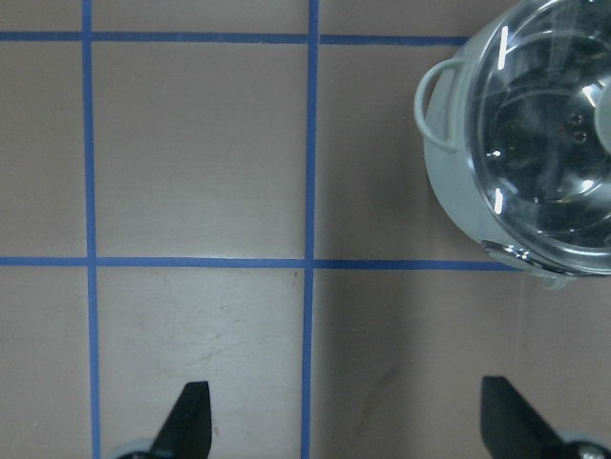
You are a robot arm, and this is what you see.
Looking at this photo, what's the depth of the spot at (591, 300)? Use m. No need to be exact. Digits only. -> 0.49
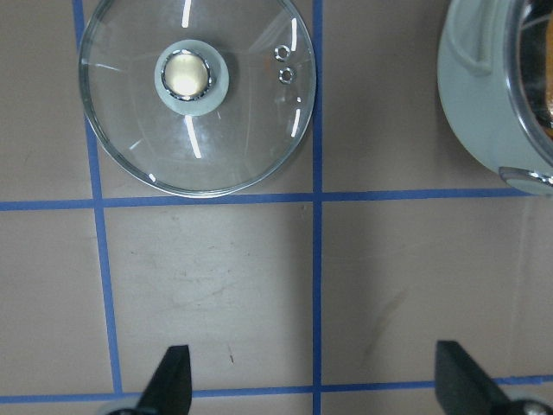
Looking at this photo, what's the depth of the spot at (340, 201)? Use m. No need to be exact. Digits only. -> 0.44
